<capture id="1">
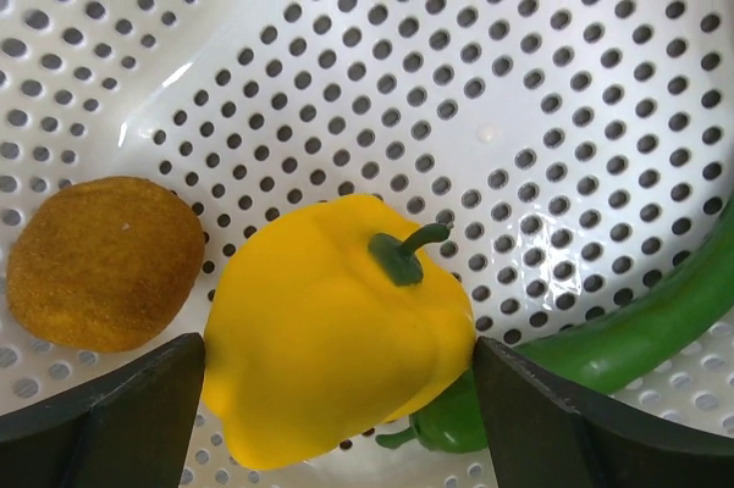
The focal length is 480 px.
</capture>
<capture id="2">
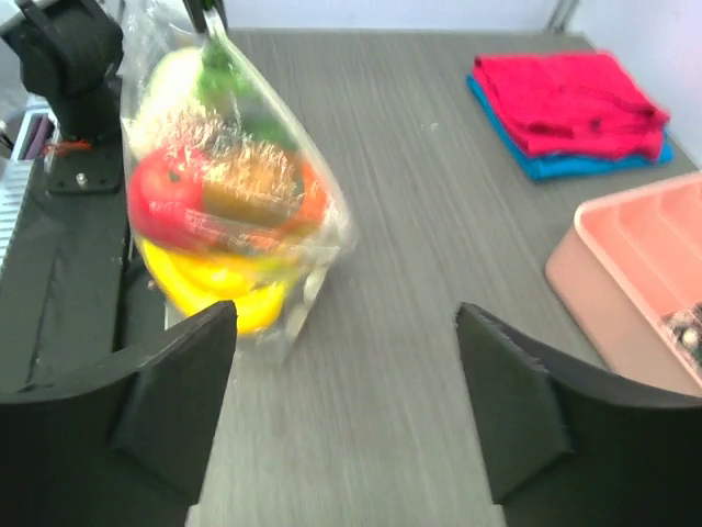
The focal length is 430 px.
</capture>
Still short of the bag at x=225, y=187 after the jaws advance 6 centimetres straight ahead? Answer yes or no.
Yes.
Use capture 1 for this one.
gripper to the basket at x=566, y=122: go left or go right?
Right.
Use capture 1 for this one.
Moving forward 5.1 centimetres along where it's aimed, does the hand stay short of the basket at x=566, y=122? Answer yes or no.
Yes.
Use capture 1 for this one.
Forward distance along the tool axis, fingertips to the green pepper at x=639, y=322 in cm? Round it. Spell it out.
One centimetre.
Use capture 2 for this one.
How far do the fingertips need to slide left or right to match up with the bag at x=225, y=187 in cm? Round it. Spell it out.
Left eight centimetres.
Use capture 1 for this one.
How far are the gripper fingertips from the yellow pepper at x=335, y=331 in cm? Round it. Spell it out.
Two centimetres.
